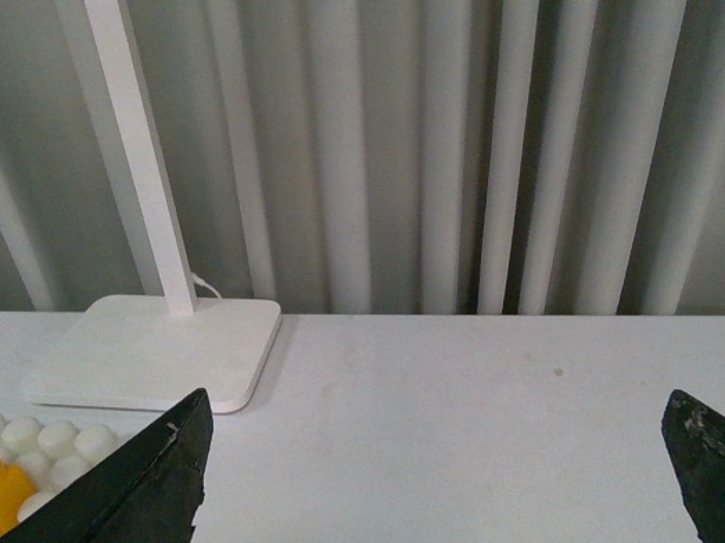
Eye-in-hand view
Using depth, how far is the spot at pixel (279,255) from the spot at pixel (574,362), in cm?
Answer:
Around 34.0cm
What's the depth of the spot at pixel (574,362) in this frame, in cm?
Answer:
Around 53.0cm
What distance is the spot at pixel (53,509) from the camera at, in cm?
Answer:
Around 7.0cm
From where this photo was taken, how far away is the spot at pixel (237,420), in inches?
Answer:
Around 18.5in
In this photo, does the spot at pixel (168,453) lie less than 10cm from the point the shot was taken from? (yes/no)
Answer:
Yes
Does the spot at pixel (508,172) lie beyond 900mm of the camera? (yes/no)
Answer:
No
